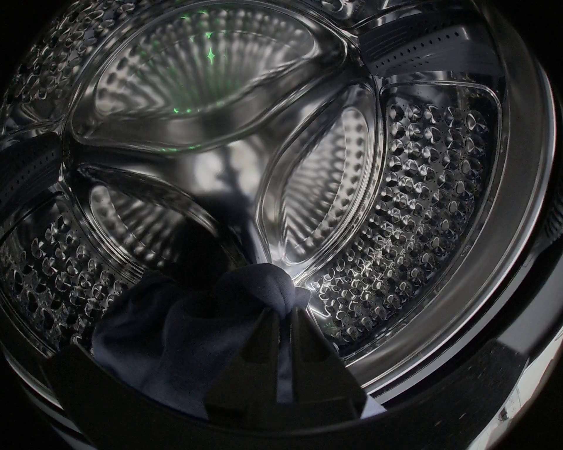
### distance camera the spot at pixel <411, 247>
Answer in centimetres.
17 cm

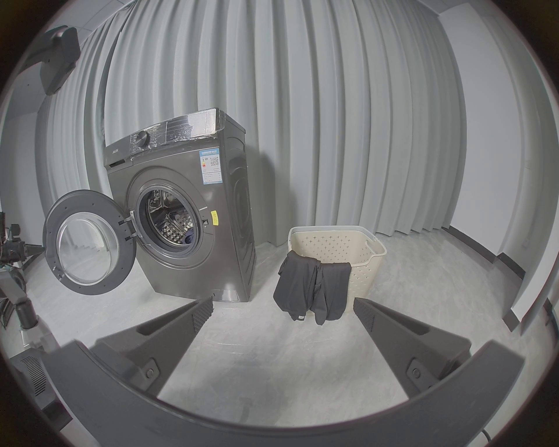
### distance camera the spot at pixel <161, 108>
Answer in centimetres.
71 cm

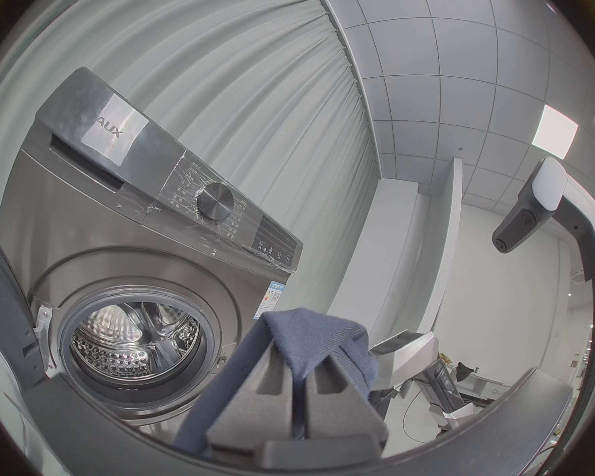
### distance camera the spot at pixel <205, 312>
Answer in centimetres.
30 cm

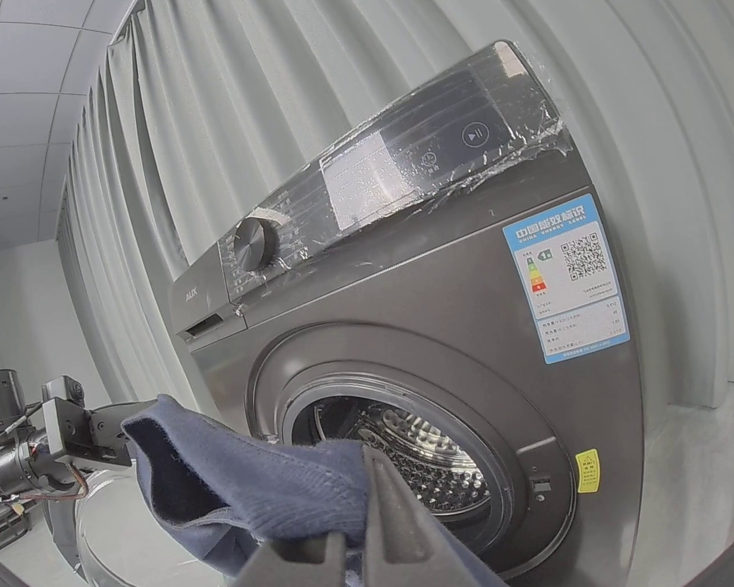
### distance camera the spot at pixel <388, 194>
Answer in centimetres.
23 cm

